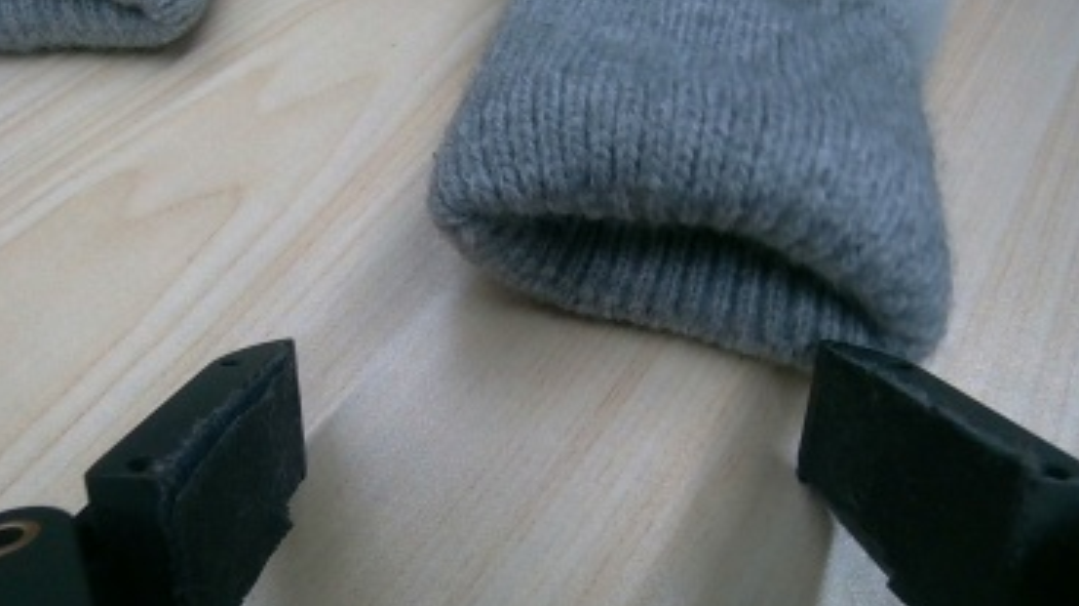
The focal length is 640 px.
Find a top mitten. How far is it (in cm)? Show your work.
Location: (685, 180)
Opposite edges: (434, 177), (934, 177)
Size in pixels = 934 - 434 = 500 px
True size ≈ 7.2 cm
Depth = focal length · true size / size in pixels = 640 · 7.2 / 500 = 9.2 cm
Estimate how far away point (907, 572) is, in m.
0.074
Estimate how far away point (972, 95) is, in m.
0.146
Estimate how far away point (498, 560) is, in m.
0.100
